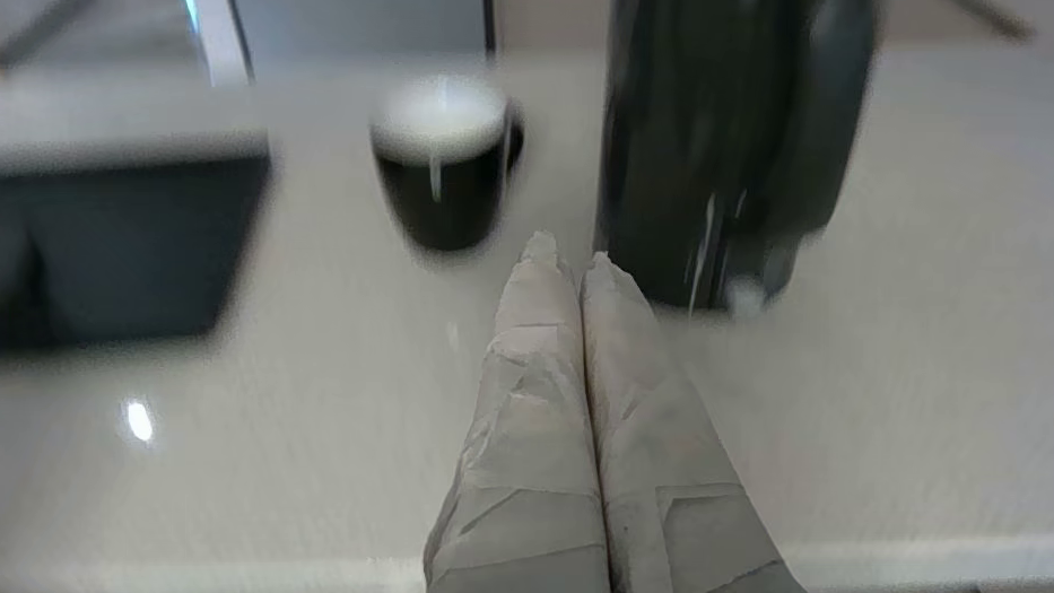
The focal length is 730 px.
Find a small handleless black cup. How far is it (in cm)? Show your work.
Position in the image: (446, 160)
Endpoints: (374, 147), (508, 177)
Span in pixels = √((508 − 374)² + (177 − 147)²) = 137 px
Actual span ≈ 8.4 cm
Distance from the camera = focal length × actual span / span in pixels = 730 × 8.4 / 137 = 44.8 cm
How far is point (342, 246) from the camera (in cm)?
47.8
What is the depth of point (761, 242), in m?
0.410
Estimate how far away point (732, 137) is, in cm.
36.7
